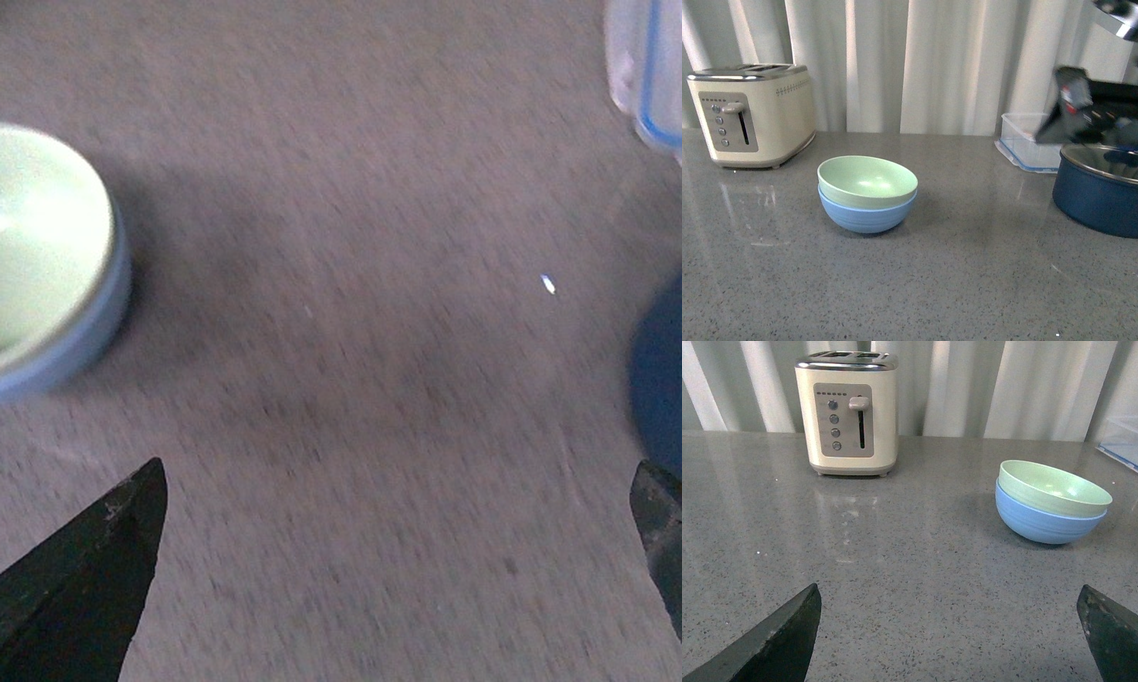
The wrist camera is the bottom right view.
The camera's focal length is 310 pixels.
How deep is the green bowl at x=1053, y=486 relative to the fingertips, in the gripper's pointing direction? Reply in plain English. Along the gripper's pointing direction, the green bowl at x=1053, y=486 lies ahead of the fingertips by 0.330 m.
